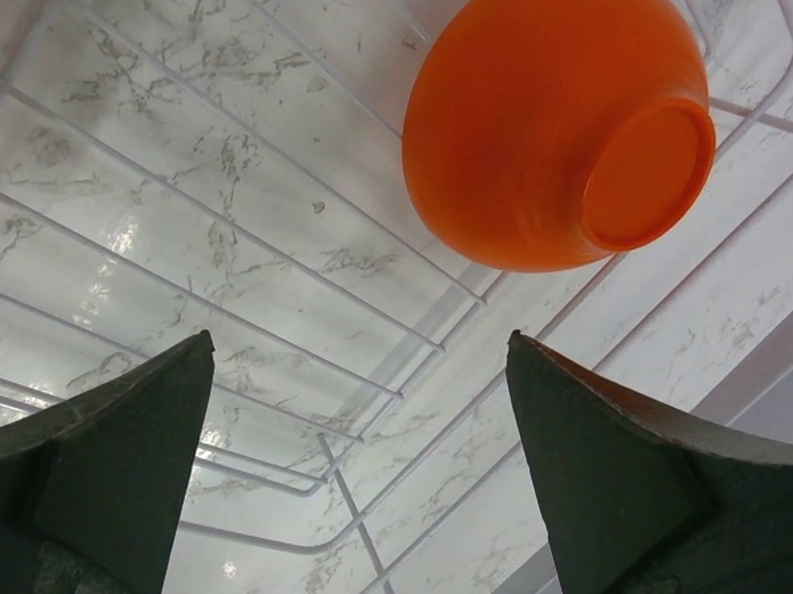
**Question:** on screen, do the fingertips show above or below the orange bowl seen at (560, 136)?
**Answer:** below

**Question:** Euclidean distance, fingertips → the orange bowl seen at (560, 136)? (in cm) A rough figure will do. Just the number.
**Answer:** 8

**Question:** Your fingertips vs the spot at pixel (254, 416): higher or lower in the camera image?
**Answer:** higher

